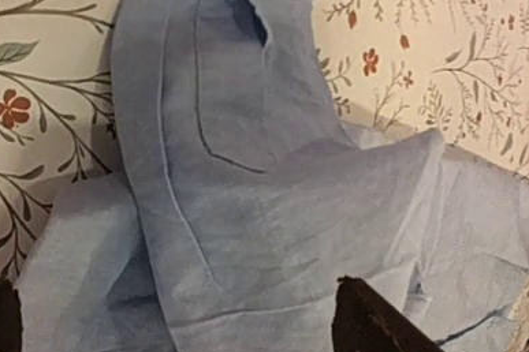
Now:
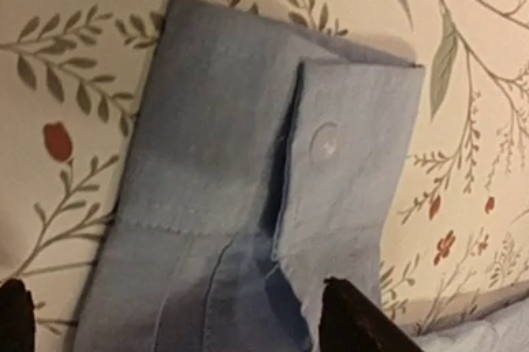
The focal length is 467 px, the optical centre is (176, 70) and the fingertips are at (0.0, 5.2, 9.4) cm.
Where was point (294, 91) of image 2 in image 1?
out of view
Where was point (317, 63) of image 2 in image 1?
out of view
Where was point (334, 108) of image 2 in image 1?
out of view
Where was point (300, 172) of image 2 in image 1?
out of view
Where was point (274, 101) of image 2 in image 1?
out of view
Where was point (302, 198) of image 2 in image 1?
out of view
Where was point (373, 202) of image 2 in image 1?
out of view
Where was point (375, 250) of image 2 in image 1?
[308, 26]
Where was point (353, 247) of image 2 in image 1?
[291, 13]
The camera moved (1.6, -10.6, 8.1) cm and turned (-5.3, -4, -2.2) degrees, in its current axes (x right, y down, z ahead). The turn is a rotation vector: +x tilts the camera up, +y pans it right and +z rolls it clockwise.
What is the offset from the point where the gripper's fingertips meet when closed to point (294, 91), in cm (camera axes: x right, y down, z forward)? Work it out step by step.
Same point in image 1: out of view, so can't triangulate
Depth by eye ≈ 11.2 cm
Right of the camera = (x - centre x) · depth / focal length = (294 - 176) · 11.2 / 467 = 2.8 cm
Down from the camera = (y - centre y) · depth / focal length = (91 - 70) · 11.2 / 467 = 0.5 cm
From the fingertips = (right, down, depth) - fingertips = (2.8, 0.5, 11.2) - (0.0, 5.2, 9.4) = (2.8, -4.7, 1.8) cm
Would the fingertips close on that exact spot? no
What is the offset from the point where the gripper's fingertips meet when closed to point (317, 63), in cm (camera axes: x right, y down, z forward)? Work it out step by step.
Same point in image 1: out of view, so can't triangulate
Depth by eye ≈ 11.4 cm
Right of the camera ≈ 3.6 cm
Down from the camera ≈ -0.2 cm
From the fingertips = (right, down, depth) - fingertips = (3.6, -0.2, 11.4) - (0.0, 5.2, 9.4) = (3.6, -5.4, 2.0) cm
Would the fingertips close on that exact spot? no
